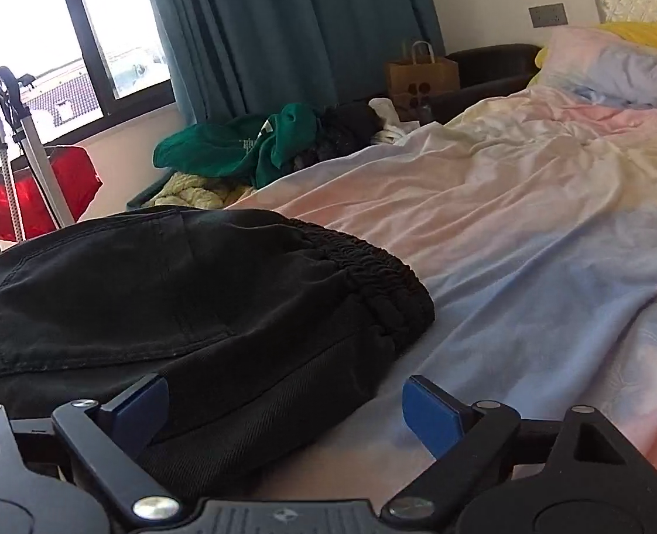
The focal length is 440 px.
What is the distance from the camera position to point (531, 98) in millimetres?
793

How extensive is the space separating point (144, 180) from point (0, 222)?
676 mm

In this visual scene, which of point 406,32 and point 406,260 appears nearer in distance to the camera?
point 406,260

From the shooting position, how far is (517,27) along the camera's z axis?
4.999 ft

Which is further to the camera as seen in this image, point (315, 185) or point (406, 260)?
point (315, 185)

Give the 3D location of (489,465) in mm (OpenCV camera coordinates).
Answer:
(31, 37, 73)

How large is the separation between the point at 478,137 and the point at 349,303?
0.497m

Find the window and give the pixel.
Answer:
[6,4]

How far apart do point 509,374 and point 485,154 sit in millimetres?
446

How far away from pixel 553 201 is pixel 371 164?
0.861 ft

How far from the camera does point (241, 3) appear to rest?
149.3 cm

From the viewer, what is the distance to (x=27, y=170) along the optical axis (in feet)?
3.298

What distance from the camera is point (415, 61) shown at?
1623mm

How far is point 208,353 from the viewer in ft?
0.703

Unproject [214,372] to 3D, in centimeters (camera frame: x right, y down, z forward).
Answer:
(-5.6, 5.3, 21.0)

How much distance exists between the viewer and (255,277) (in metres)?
0.291

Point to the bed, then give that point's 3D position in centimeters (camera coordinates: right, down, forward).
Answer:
(543, 243), at (18.4, -2.0, 34.1)

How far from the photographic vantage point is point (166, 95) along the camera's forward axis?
5.231ft

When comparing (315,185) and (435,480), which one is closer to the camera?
(435,480)
